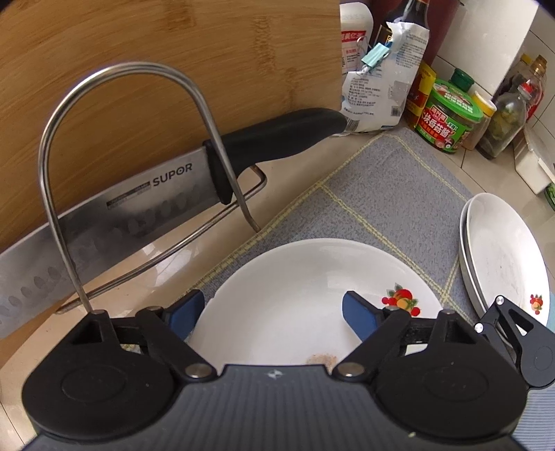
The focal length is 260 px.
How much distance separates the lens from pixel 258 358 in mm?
147

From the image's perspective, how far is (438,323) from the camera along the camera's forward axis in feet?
0.259

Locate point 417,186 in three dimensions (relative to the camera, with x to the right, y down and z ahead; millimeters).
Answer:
(160, -52, 257)

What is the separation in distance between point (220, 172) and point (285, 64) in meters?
0.087

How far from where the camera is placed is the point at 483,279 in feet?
0.671

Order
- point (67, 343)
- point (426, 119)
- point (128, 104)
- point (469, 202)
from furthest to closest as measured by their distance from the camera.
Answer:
point (426, 119)
point (469, 202)
point (128, 104)
point (67, 343)

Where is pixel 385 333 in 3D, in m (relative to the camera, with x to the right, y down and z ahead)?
(0.037, 0.034, 0.076)

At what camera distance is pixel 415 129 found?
32.1 cm

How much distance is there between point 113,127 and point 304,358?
0.543ft

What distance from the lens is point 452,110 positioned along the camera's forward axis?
252 millimetres

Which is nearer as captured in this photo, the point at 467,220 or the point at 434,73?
the point at 467,220

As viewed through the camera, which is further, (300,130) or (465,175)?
(465,175)

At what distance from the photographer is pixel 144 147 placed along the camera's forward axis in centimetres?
10.2

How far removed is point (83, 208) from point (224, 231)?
0.117 meters

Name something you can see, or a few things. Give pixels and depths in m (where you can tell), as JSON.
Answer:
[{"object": "bamboo board", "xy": [185, 43], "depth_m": 0.092}, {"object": "wire rack", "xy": [55, 194]}, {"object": "mat", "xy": [381, 194], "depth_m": 0.240}, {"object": "clipped bag", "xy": [385, 79], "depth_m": 0.231}, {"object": "cleaver", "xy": [114, 215], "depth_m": 0.101}]

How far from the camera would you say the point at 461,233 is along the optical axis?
19.5 cm

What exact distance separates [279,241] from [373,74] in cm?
20.4

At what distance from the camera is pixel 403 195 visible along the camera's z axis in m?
0.245
